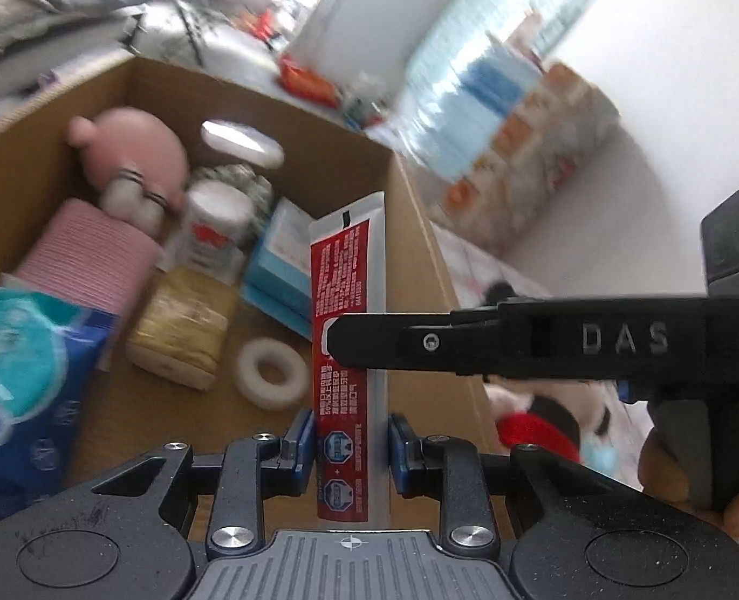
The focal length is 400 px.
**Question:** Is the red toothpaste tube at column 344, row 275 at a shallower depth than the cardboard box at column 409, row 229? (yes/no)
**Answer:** Yes

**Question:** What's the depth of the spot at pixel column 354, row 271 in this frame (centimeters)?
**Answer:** Approximately 13.3 cm

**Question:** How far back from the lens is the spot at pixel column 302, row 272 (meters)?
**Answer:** Approximately 0.308 m

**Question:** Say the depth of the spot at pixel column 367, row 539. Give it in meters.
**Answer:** Approximately 0.061 m

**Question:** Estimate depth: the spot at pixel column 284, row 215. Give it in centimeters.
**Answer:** Approximately 34.1 cm

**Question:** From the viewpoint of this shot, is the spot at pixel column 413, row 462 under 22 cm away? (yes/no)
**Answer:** Yes

